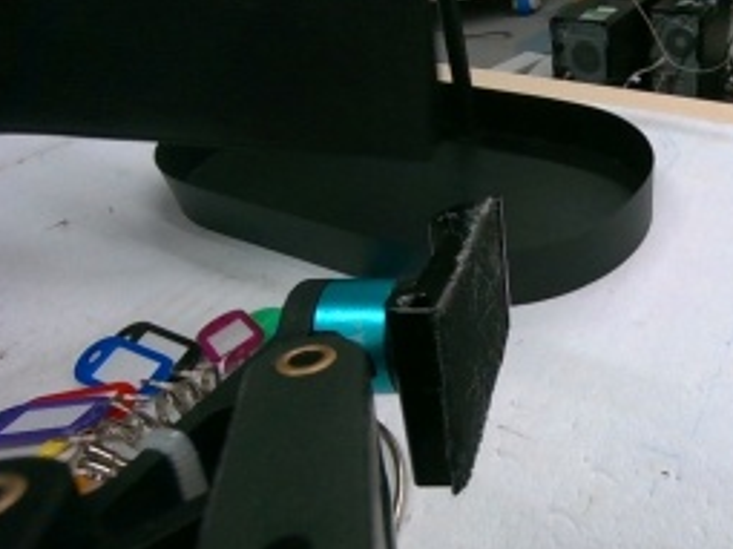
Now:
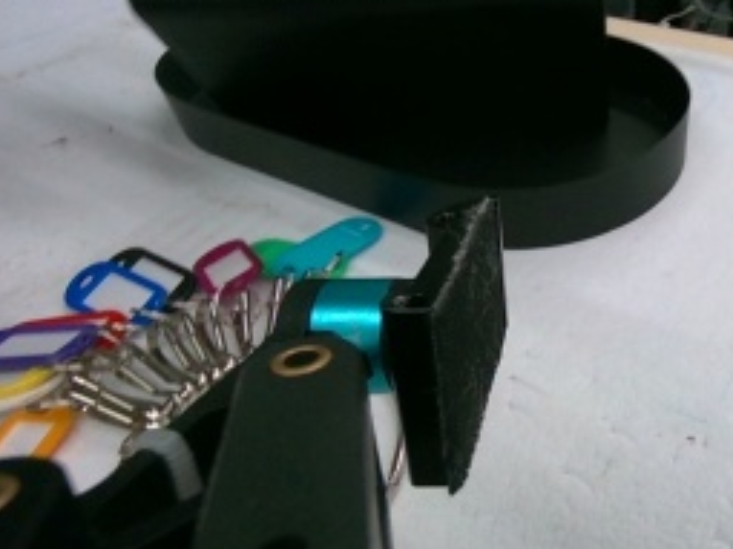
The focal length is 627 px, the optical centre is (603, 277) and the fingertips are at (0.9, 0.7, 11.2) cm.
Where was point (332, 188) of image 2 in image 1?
[324, 257]
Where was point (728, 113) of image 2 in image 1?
[691, 170]
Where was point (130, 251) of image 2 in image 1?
[136, 325]
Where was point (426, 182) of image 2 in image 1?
[412, 246]
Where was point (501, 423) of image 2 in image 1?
[491, 469]
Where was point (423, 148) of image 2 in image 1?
[409, 215]
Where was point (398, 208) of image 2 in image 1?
[388, 273]
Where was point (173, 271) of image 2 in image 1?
[178, 343]
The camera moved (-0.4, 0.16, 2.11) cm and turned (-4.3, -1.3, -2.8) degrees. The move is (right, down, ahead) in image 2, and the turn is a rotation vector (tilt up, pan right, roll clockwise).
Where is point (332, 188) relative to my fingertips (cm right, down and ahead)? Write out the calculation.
Match in image 1: (324, 257)
Lens distortion: small, but there's too little parallax to triangulate reliably
Depth ≈ 27.4 cm
Right of the camera = (x - centre x) * depth / focal length = (332 - 603) * 27.4 / 627 = -11.8 cm
Down from the camera = (y - centre y) * depth / focal length = (188 - 277) * 27.4 / 627 = -3.9 cm
Offset = (right, down, depth) - fingertips = (-11.8, -3.9, 27.4) - (0.9, 0.7, 11.2) = (-12.7, -4.6, 16.2) cm
If I closed now, would that point be between the fingertips? no
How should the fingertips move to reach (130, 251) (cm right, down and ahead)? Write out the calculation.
Match in image 1: (136, 325)
Lens distortion: small
With the camera's turn undone = (136, 325) rotated by (4.3, 1.3, 2.8) degrees = (158, 255)
Disparity in x = 158 - 130 = 28 px
Pixels from centre = 158 - 603 = -445 px
Depth = (focal length * move right - pixels from centre * move ahead) / disparity = (627 * (-0.4) - (-445) * 2.11) / 28 = (-250.8 - (-938.95)) / 28 = 688.15 / 28 = 24.6 cm
Right of the camera ≈ -18.8 cm
Down from the camera ≈ -1.0 cm
Offset = (right, down, depth) - fingertips = (-18.8, -1.0, 24.6) - (0.9, 0.7, 11.2) = (-19.7, -1.7, 13.4) cm
If I closed now, would that point be between the fingertips? no
